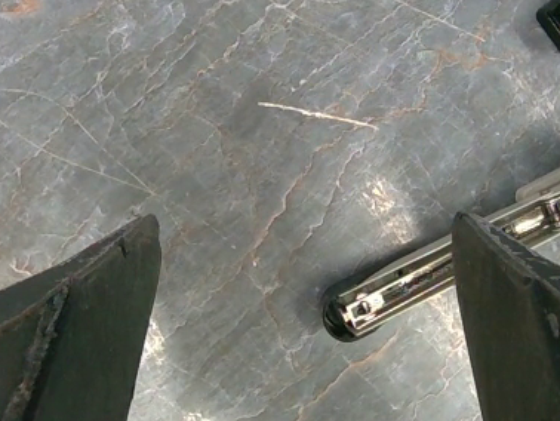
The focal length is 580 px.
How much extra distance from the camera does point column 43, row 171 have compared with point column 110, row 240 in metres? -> ~0.18 m.
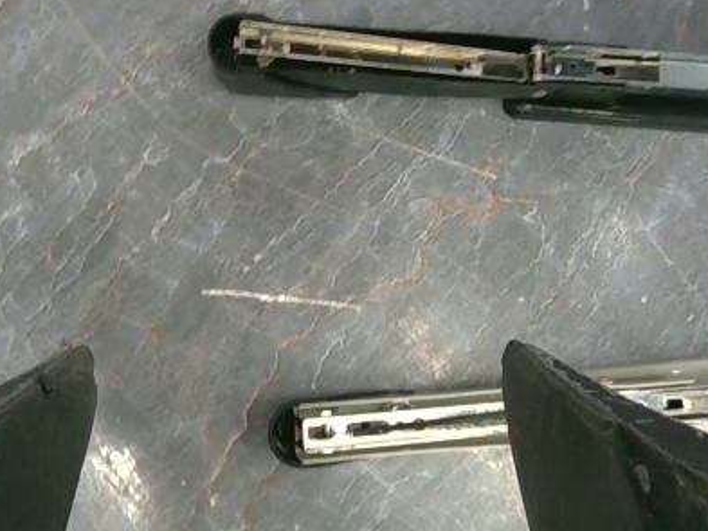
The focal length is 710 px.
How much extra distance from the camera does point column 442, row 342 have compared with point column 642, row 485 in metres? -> ~0.23 m.
